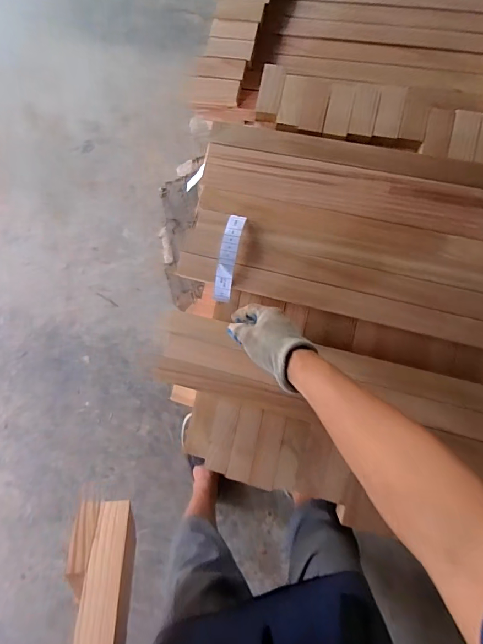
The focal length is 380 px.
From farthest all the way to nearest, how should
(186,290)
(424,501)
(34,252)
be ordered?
(34,252) → (186,290) → (424,501)

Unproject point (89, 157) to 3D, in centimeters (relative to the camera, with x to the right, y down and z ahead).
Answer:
(-50.8, -55.4, 117.4)

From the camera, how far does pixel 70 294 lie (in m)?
1.205

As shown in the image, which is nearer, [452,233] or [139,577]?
[452,233]

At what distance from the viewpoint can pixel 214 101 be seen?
2.499 ft

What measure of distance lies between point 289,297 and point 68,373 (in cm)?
86.2

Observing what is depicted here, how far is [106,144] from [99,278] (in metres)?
0.442

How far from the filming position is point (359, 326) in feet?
2.270

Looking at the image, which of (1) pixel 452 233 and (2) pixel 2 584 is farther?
(2) pixel 2 584

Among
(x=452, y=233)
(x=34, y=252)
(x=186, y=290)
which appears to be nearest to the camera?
(x=452, y=233)

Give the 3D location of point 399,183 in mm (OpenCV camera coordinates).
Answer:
(262, -235, 628)

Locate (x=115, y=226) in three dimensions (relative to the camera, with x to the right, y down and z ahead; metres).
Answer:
(-0.424, -0.327, 1.211)

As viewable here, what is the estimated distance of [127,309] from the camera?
1.196 metres

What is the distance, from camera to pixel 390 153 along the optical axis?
66.6cm

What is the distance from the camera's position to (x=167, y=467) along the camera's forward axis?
121.2 centimetres

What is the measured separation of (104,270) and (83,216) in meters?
0.206

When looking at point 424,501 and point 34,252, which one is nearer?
point 424,501

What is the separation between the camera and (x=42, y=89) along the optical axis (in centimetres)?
120.9

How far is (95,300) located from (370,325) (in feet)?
2.893

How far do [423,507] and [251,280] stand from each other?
41.7 cm

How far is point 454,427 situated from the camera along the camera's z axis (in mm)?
674

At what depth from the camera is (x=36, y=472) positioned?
1.229 metres

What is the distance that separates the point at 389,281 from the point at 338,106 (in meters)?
0.334
